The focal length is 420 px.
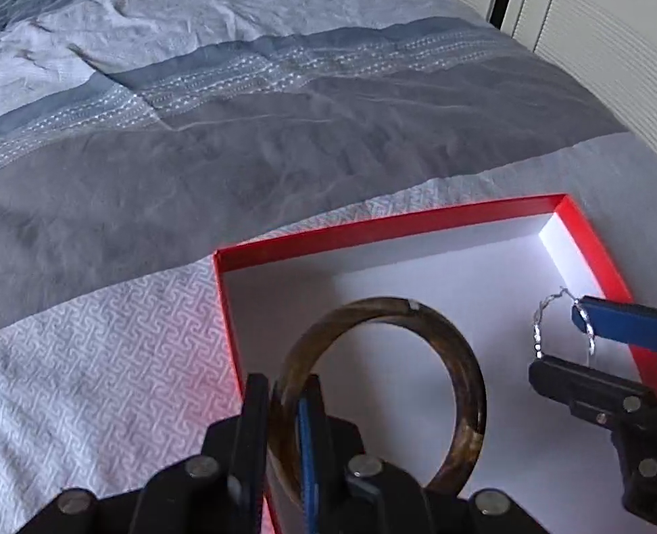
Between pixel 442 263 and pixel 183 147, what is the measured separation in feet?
0.60

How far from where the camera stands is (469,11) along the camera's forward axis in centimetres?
52.4

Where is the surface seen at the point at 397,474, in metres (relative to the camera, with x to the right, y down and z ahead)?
(0.015, 0.041, 0.076)

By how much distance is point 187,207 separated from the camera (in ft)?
0.75

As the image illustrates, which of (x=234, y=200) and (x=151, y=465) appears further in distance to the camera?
(x=234, y=200)

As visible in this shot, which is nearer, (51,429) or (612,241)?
(51,429)

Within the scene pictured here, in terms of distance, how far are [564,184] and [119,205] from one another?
12.64 inches

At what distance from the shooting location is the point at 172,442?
15.6 centimetres

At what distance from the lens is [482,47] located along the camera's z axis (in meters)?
0.43

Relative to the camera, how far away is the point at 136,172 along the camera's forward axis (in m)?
0.24

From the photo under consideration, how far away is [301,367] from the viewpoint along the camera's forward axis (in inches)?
4.63

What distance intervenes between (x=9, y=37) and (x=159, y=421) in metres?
0.61

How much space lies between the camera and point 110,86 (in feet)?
1.02

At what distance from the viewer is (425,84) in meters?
0.36

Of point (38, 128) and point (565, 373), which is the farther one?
point (38, 128)

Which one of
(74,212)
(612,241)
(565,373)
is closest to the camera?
(565,373)

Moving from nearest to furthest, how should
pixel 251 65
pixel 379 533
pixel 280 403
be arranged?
1. pixel 379 533
2. pixel 280 403
3. pixel 251 65

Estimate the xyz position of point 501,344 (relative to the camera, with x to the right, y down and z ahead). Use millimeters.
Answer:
(92, 40, 202)

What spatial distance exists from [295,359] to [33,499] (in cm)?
14.3

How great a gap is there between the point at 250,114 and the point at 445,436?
0.25 m

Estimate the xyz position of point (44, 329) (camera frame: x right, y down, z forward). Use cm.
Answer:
(-14.4, 3.2, 17.5)

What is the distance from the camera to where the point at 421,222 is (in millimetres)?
199

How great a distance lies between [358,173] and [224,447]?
201mm
